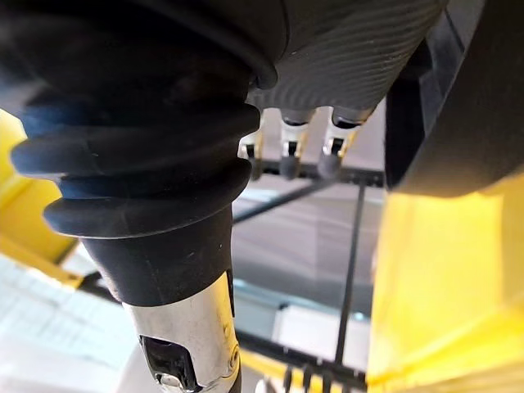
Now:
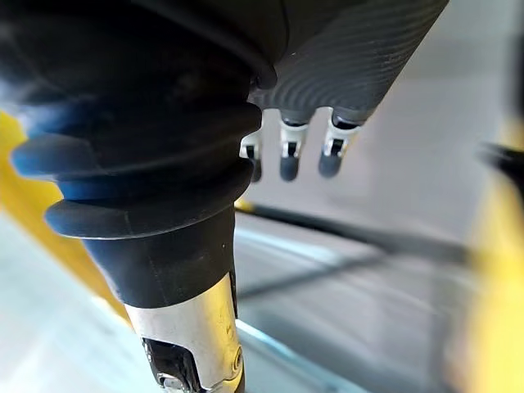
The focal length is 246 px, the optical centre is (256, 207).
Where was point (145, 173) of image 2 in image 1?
on the gripper
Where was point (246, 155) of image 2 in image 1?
on the gripper
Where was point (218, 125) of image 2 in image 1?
on the gripper
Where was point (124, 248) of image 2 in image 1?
on the gripper
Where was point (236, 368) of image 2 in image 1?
on the gripper
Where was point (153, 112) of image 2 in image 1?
on the gripper
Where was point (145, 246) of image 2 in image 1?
on the gripper
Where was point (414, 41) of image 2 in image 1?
on the gripper
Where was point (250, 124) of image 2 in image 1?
on the gripper
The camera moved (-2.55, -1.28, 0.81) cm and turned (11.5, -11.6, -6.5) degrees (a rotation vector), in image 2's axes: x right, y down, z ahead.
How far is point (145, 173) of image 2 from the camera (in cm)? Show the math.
Same point in image 1: it moves with the camera, so can't triangulate
Depth by eye ~ 6.2 cm
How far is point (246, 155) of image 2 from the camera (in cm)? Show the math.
Same point in image 1: it moves with the camera, so can't triangulate
Depth by eye ~ 15.1 cm
